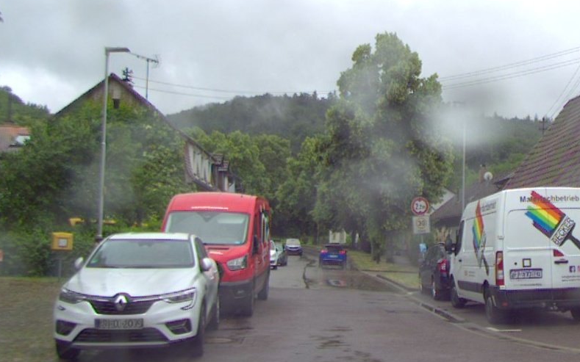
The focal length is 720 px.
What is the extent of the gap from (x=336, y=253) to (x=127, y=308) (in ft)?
121

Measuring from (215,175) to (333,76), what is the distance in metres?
10.3

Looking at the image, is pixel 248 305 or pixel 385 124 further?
pixel 385 124

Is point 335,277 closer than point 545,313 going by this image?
No

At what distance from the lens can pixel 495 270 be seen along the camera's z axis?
1289 centimetres

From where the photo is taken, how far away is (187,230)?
11.0m

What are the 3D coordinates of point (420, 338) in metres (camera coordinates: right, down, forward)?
(1.97, 2.26, 10.61)

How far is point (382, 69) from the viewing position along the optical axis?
50.3 m

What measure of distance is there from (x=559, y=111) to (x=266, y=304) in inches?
800

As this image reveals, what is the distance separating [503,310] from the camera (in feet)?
48.1

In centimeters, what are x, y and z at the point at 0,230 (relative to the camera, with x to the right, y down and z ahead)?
(-836, 142, 2254)

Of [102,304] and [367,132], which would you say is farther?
[367,132]

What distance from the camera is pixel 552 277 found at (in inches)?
501

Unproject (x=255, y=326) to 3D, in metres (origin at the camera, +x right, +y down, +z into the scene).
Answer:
(-0.53, 2.28, 11.87)

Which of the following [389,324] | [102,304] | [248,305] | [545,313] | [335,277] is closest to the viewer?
[102,304]

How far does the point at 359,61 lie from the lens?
4841 cm

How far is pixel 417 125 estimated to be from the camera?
148ft

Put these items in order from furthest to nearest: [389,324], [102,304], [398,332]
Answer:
[389,324] > [398,332] > [102,304]

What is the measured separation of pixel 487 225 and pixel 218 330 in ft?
17.6

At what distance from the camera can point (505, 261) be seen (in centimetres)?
1286

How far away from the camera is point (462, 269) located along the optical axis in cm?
1559

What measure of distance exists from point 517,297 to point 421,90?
110ft

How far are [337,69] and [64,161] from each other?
28629 mm
